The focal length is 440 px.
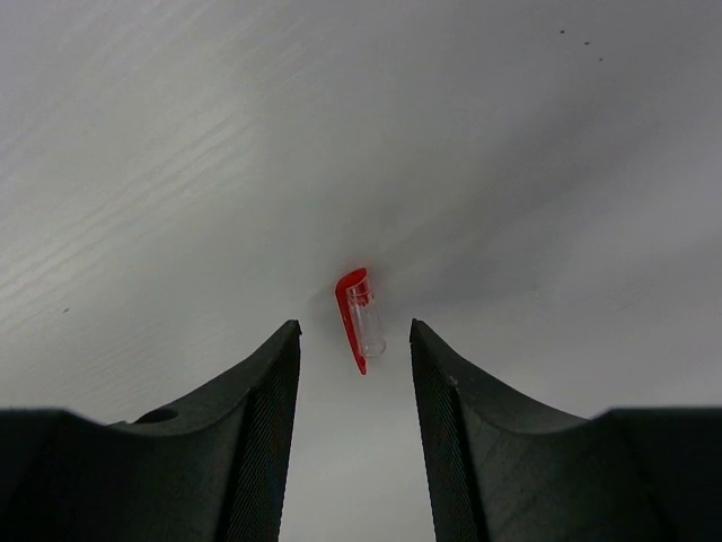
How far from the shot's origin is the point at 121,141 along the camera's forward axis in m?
0.12

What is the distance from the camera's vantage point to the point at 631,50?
11.7 cm

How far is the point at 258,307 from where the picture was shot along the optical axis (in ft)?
0.53

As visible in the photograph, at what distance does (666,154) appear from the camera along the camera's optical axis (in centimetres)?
13.4

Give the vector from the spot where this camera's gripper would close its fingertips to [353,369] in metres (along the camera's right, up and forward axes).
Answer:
(0.000, -0.020, 0.035)

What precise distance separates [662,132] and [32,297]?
0.21 m

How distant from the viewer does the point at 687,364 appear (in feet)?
0.63

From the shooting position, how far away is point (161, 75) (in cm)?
11.5

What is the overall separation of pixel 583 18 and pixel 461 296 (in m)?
0.09

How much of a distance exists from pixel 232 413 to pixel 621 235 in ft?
0.46

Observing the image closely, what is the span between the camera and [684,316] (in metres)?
0.17

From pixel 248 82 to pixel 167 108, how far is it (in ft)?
0.08

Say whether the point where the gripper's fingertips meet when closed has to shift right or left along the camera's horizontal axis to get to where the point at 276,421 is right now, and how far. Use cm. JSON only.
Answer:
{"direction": "left", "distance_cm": 1.7}

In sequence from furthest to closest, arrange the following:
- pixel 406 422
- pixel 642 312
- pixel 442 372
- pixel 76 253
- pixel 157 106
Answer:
pixel 406 422 > pixel 642 312 > pixel 76 253 > pixel 157 106 > pixel 442 372

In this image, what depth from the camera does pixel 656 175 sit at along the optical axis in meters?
0.14

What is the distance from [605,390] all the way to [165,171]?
20.2 centimetres

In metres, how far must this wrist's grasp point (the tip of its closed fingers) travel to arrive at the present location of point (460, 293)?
0.04

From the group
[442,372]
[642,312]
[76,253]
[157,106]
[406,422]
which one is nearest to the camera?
[442,372]

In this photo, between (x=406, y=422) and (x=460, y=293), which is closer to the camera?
(x=460, y=293)

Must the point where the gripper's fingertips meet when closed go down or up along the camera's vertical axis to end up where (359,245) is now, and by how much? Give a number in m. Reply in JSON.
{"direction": "up", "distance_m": 0.030}

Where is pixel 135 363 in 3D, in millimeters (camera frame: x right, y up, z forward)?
(-90, -36, 176)

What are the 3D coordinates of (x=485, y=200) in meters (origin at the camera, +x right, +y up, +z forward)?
(0.041, 0.023, 0.141)

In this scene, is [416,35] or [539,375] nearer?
[416,35]

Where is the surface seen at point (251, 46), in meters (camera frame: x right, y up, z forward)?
(-0.028, 0.058, 0.112)

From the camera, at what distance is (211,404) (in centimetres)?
8.2

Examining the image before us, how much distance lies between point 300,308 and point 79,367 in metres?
0.10

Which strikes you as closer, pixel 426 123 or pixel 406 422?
pixel 426 123
